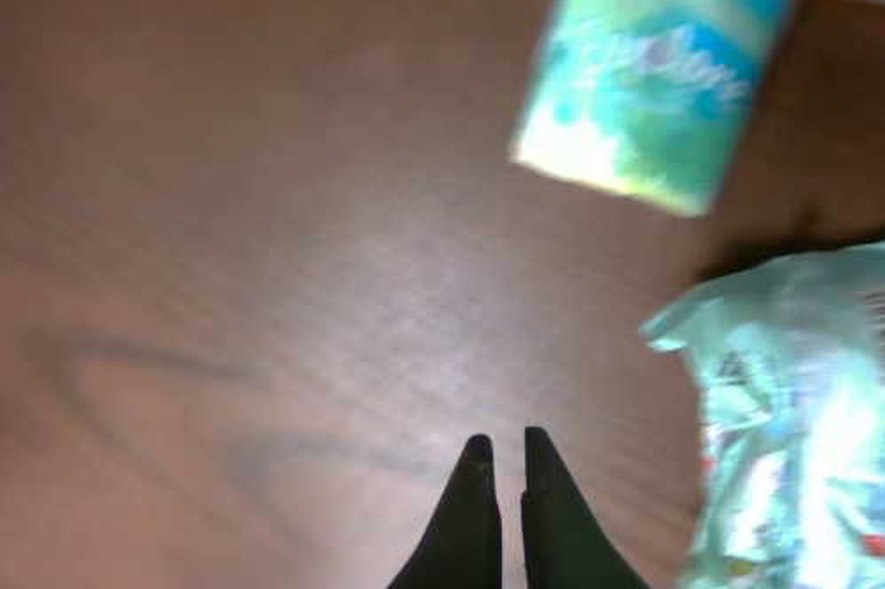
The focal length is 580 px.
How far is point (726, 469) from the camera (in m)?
0.161
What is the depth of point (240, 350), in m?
0.217
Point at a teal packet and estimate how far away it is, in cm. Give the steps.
Position in the image: (667, 15)
Edge pixels: (551, 22), (756, 84)
Size in the image = sqrt((756 - 551)^2 + (84 - 22)^2) = 214 px
Actual size: about 5.3 cm
Depth = focal length * actual size / size in the image = 580 * 5.3 / 214 = 14.4 cm
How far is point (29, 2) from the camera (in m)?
0.202
